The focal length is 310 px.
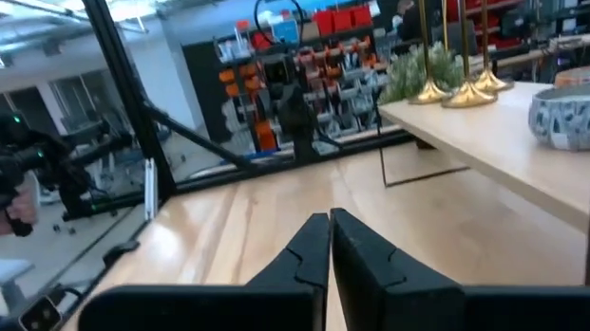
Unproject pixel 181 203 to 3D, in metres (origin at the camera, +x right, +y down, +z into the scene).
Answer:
(-0.265, 0.089, 0.719)

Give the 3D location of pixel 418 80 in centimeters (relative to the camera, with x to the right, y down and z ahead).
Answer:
(24.1, -16.7, 59.6)

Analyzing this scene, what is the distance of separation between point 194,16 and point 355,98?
2.594 metres

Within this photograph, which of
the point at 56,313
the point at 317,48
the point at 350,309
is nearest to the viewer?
the point at 350,309

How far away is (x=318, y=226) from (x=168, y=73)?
446.0cm

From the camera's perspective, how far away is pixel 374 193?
539mm

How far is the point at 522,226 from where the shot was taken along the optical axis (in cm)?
37.1

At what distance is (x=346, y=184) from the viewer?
1.995ft

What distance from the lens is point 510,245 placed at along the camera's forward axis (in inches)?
13.62

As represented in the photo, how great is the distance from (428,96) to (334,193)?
0.235 metres

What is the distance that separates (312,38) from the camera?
2.580 metres

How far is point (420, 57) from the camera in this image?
2.042ft

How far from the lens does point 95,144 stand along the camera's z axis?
95.8 centimetres

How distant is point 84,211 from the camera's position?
84.0cm

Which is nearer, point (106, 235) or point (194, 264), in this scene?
point (194, 264)

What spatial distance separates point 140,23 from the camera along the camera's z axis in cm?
385.4

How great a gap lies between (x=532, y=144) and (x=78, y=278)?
0.631 meters

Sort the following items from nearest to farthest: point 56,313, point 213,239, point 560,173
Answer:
1. point 560,173
2. point 56,313
3. point 213,239

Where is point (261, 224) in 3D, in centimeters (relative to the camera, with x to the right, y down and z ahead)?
(-5.7, 10.1, 52.7)

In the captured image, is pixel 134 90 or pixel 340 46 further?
pixel 340 46

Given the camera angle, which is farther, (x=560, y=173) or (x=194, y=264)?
(x=194, y=264)

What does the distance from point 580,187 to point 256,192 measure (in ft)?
1.873

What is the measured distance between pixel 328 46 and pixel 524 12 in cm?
349.0
